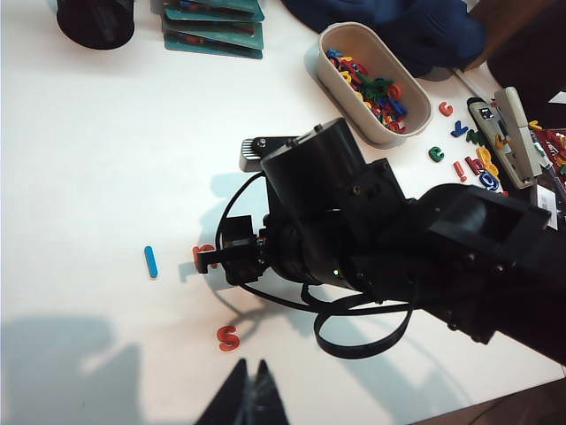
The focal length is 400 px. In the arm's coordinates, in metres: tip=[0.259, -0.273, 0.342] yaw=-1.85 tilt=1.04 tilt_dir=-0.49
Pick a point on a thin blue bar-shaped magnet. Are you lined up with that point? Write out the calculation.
Thin blue bar-shaped magnet: pixel (150, 258)
Where the gripper would land if lowered straight down: (158, 413)
Offset right in the picture ≈ -0.031 m
Offset up in the picture ≈ 0.135 m
Picture right, in the arm's axes = (cos(yaw), sin(yaw)) = (cos(-1.85), sin(-1.85)) = (-0.276, -0.961)
Picture up, in the arm's axes = (-sin(yaw), cos(yaw)) = (0.961, -0.276)
Move = offset right × picture right + offset up × picture up = -0.031 × (-0.276, -0.961) + 0.135 × (0.961, -0.276) = (0.138, -0.007) m
Target = tip + move = (0.259, -0.273) + (0.138, -0.007) = (0.397, -0.280) m
Length of the move = √(0.138² + (-0.007)²) = 0.138 m
Lined up (within 0.02 m)? 0.138 ≥ 0.02, so no
